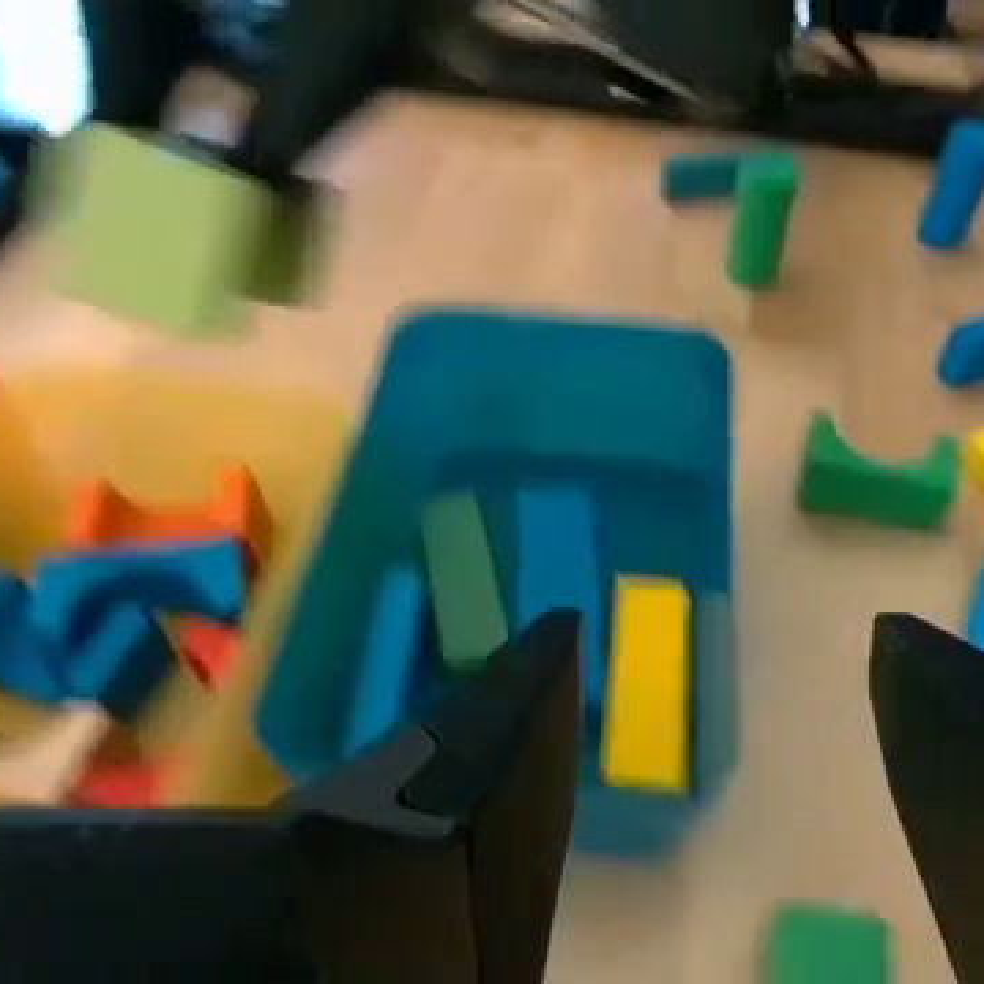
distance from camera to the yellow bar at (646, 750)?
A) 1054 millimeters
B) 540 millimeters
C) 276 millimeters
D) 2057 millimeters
C) 276 millimeters

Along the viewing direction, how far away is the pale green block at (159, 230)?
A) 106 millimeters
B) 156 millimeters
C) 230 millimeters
B) 156 millimeters

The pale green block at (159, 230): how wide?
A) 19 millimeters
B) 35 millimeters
B) 35 millimeters

